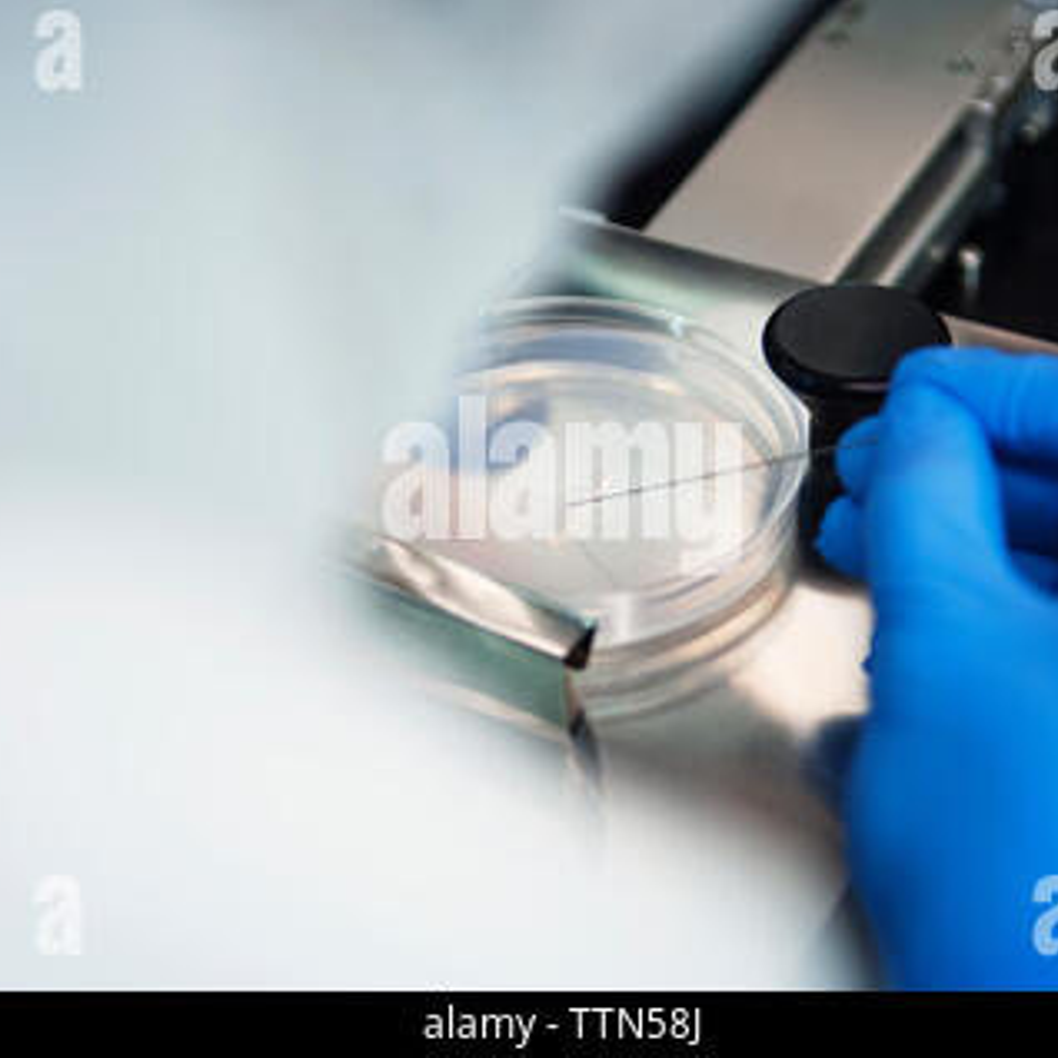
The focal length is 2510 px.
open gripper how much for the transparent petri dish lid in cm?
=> About 7.8 centimetres.
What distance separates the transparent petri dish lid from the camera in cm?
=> About 51.9 centimetres.
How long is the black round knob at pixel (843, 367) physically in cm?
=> About 5.5 centimetres.
